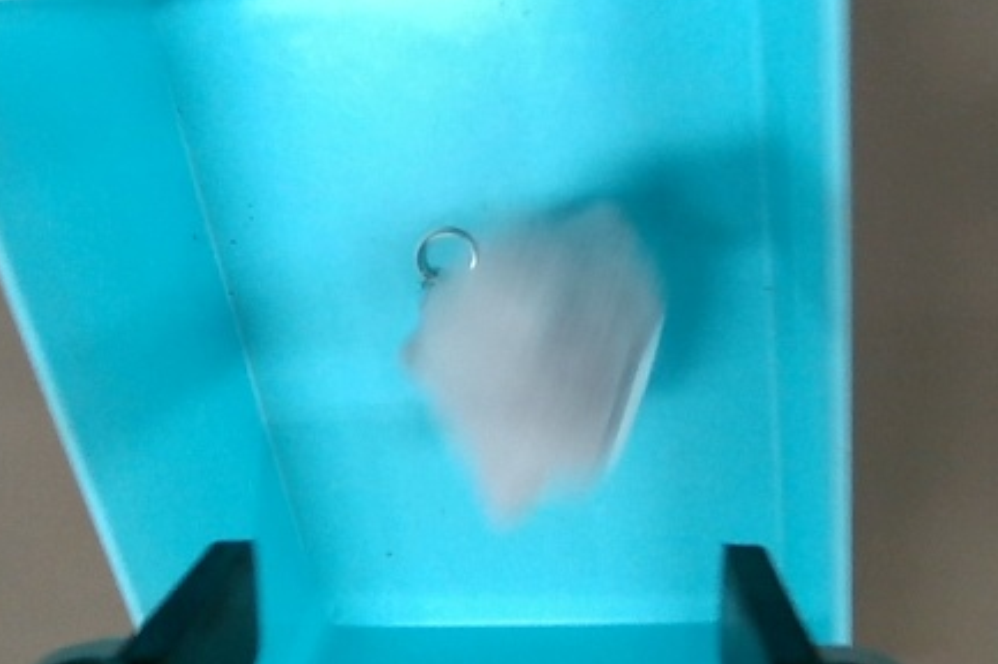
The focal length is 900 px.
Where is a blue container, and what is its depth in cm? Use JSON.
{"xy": [210, 148], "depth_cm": 34.7}
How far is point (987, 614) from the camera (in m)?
0.388
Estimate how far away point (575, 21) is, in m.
0.312
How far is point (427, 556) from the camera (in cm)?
41.2
